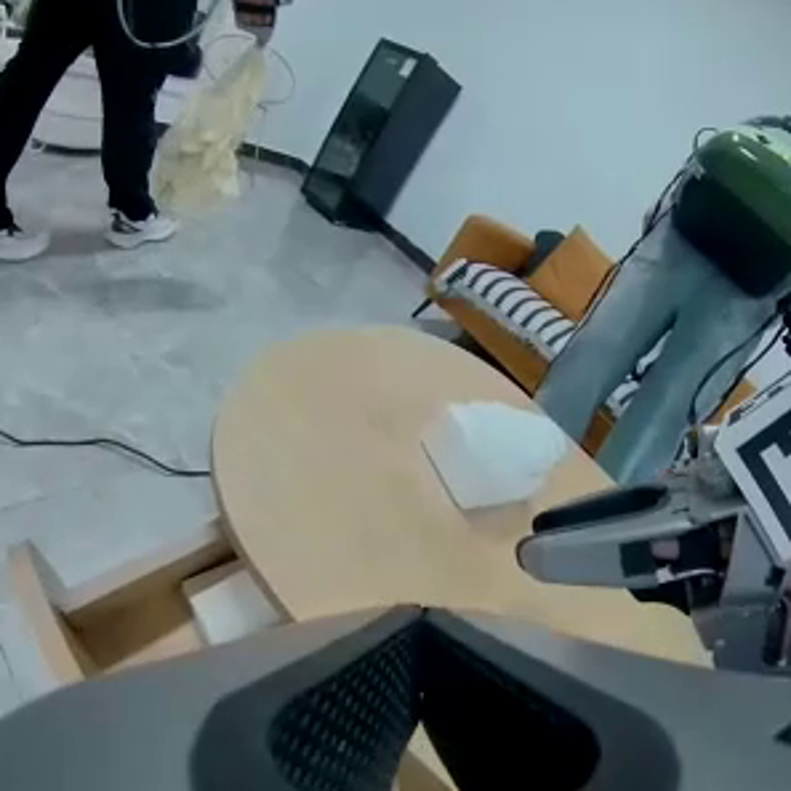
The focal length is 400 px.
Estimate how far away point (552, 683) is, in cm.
7.3
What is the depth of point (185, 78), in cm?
165.2
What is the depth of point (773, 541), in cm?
13.7
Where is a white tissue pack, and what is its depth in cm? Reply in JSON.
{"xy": [494, 456], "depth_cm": 33.4}
